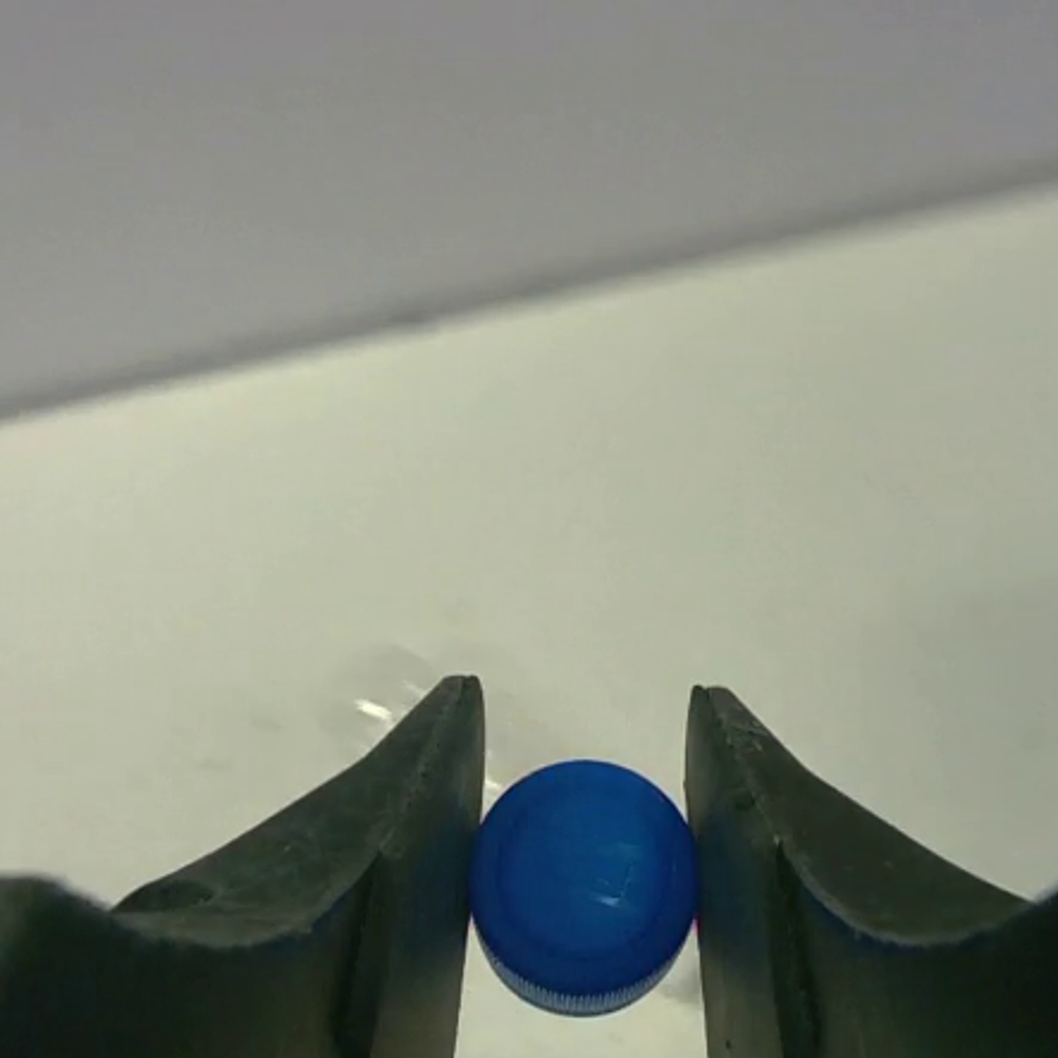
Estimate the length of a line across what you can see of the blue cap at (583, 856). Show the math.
Actual span ~ 3.0 cm
Edge pixels: (583, 760), (583, 1013)
Span in pixels = 1013 - 760 = 253 px
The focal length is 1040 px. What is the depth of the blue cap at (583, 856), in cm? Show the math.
Distance = focal length * actual span / span in pixels = 1040 * 3.0 / 253 = 12.3 cm
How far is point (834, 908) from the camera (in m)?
0.068
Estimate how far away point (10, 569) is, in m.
0.689
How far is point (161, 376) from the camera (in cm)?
72.1
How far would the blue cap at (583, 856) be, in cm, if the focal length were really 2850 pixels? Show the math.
Distance = focal length * actual span / span in pixels = 2850 * 3.0 / 253 = 33.8 cm
